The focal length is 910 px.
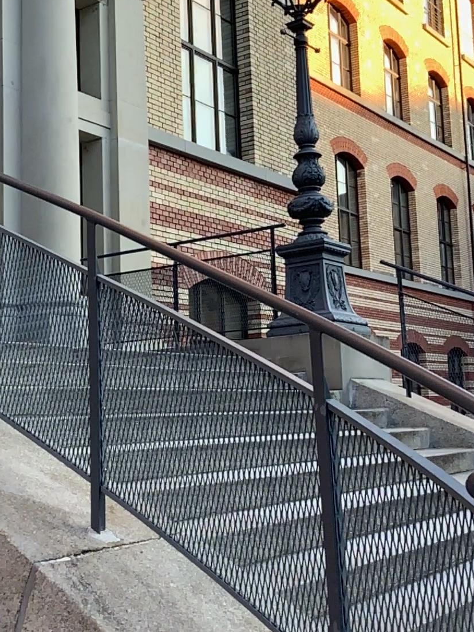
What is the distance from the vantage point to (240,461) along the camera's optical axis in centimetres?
240

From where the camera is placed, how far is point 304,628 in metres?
2.21

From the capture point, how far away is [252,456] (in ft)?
7.75

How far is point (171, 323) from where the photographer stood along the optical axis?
2632 mm

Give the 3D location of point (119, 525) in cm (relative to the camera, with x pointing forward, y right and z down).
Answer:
(282, -36, 64)

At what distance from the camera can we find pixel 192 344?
255 cm

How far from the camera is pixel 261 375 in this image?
2351mm

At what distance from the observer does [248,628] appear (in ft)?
7.91

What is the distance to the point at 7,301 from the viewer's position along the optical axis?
3.18 m

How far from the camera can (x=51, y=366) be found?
3.01m
